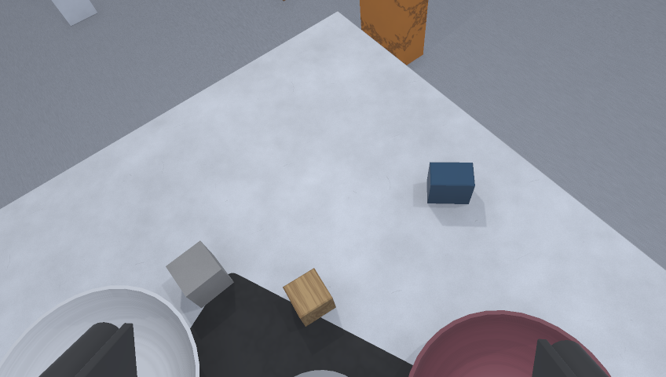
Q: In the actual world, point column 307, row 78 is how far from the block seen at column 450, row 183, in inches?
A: 8.9 inches
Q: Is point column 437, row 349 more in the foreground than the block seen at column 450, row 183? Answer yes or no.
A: yes
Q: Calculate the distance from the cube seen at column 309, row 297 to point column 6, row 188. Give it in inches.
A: 66.7 inches
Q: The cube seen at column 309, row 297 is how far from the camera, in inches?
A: 13.9 inches
